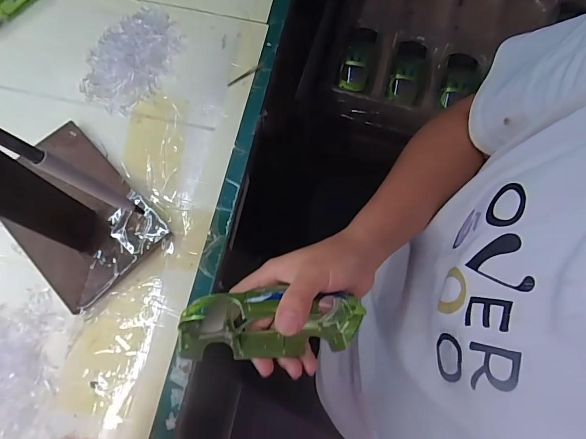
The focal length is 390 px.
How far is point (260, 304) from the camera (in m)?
0.261
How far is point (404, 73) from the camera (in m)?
0.588
